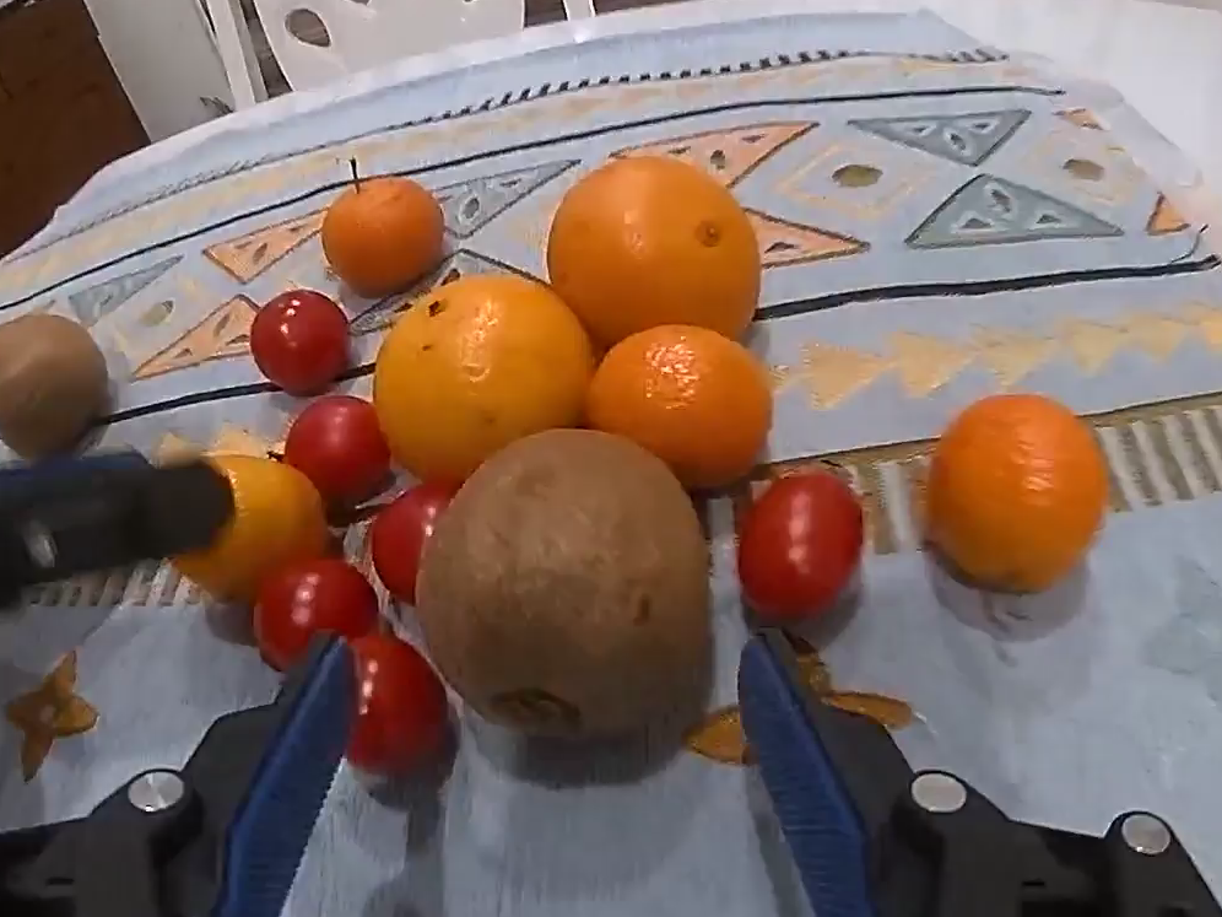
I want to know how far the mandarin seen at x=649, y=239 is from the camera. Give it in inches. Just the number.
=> 7.0
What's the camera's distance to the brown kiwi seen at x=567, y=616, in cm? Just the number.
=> 11.4
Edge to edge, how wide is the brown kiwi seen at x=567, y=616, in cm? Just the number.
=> 4.9
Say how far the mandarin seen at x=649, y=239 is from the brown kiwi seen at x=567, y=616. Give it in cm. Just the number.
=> 10.3
